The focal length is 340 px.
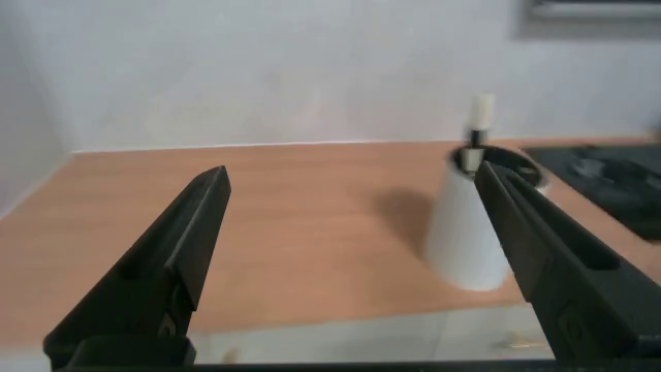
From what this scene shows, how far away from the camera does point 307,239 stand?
602 mm

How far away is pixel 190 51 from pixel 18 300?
0.578 meters

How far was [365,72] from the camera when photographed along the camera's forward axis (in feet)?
2.811

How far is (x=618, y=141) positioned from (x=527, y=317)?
31.94 inches

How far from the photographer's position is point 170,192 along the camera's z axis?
69.9 centimetres

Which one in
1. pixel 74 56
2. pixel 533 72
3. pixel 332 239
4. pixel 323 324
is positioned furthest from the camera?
pixel 533 72

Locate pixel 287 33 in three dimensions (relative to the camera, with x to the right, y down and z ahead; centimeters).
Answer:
(-9.9, -36.4, 78.1)

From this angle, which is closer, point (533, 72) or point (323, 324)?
point (323, 324)

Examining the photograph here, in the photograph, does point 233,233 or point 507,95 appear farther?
point 507,95

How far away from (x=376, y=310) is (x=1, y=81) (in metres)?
0.812

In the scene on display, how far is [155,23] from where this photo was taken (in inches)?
28.88

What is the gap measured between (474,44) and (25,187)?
3.531ft

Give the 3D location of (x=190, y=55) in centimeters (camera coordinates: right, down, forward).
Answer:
(-32.6, -31.4, 78.0)

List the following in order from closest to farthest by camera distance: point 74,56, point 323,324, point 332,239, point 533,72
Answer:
point 323,324
point 332,239
point 74,56
point 533,72

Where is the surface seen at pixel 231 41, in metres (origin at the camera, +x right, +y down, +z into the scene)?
(-0.227, -0.342, 0.774)

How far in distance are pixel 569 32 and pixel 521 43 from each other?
0.130 metres

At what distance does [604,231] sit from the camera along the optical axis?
2.137 ft

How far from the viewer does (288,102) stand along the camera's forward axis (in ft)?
2.875

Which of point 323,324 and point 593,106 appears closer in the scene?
point 323,324

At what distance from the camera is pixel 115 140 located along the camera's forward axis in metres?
0.871

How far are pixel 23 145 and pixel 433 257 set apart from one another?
83.9 centimetres

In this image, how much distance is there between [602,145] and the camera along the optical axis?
1003mm

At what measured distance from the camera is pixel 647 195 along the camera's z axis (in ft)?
2.517
